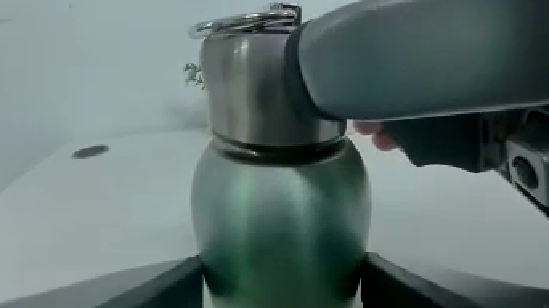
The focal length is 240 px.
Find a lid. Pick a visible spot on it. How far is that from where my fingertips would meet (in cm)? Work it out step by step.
Where the fingertips would meet: at (298, 251), depth ≈ 11.0 cm
Lid: at (254, 113), depth ≈ 6.3 cm
Ahead = object depth - fingertip depth = 6.3 - 11.0 = -4.7 cm
Right of the fingertips ≈ -1.5 cm
Down from the fingertips ≈ -6.1 cm
Total distance = √(ahead² + right² + down²) = √((-4.7)² + (-1.5)² + (-6.1)²) = 7.8 cm
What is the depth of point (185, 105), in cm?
50.3
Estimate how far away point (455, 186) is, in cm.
27.1
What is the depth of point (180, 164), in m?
0.338
